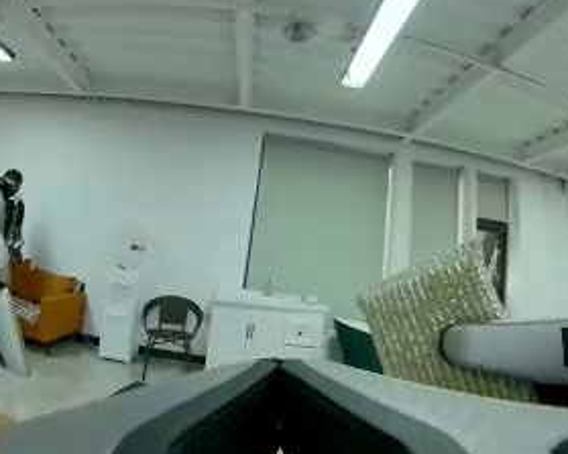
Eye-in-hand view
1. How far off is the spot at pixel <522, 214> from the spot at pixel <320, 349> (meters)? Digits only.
3.31
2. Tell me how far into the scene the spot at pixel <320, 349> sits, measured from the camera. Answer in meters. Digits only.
2.69
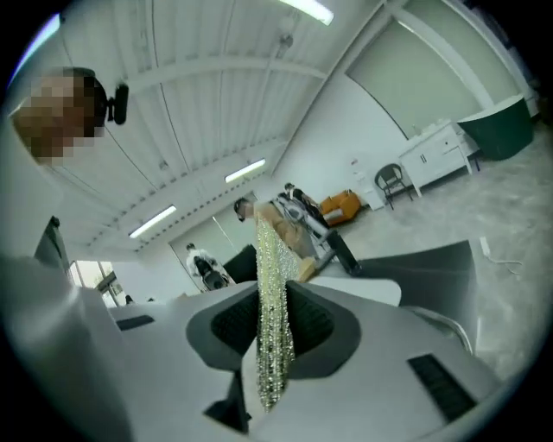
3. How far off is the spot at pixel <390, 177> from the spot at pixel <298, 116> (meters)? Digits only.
2.54
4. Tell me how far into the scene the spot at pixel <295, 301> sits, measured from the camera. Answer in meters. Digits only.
0.08
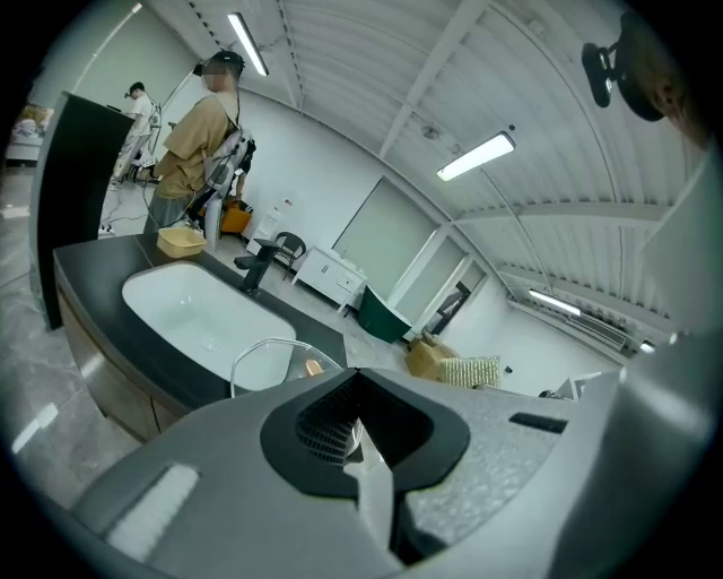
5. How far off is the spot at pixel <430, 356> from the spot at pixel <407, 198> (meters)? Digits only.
3.01
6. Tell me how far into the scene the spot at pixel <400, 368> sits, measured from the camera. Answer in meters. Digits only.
2.52
